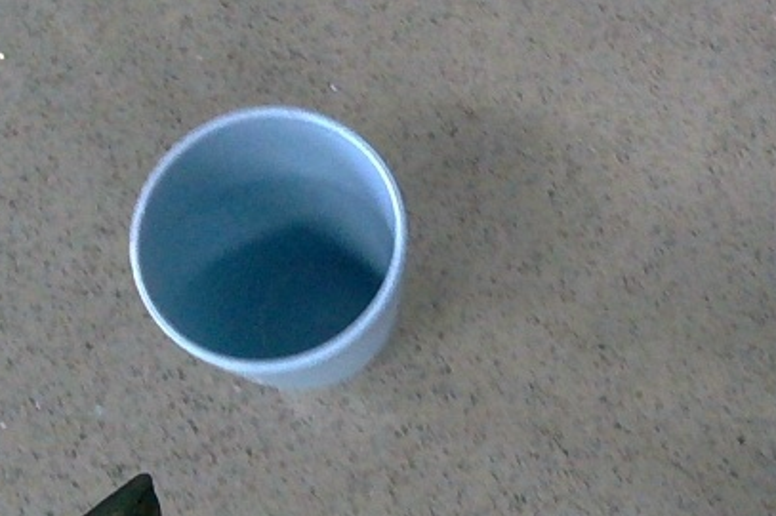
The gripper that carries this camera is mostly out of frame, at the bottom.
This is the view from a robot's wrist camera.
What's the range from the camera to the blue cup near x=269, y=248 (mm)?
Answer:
297 mm
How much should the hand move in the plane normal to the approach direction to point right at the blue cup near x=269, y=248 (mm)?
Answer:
left 59 mm, down 47 mm
